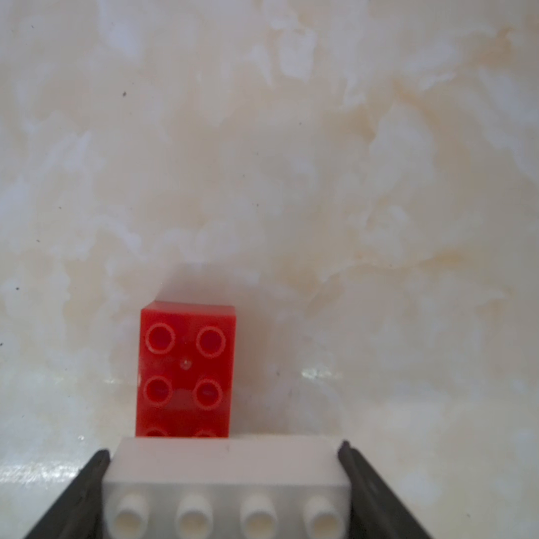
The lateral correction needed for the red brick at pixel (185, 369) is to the left.
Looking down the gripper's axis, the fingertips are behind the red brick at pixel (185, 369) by 2.1 centimeters.
